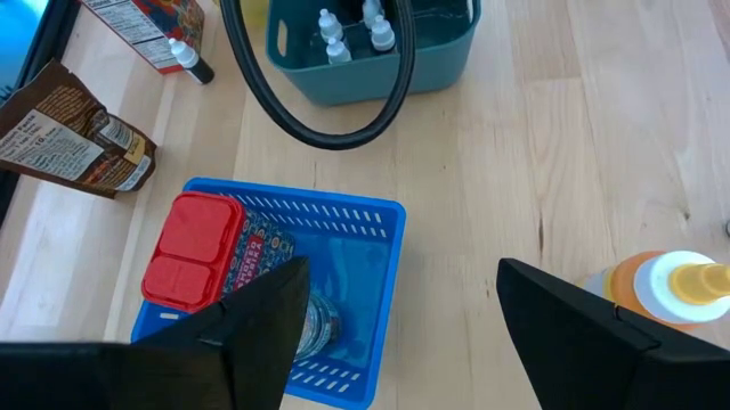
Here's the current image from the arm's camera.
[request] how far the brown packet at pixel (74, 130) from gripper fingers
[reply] 28.6 cm
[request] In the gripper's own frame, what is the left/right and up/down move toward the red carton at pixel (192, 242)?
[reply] 10.8 cm to the left, 3.1 cm down
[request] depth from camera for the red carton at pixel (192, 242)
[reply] 20.3 cm
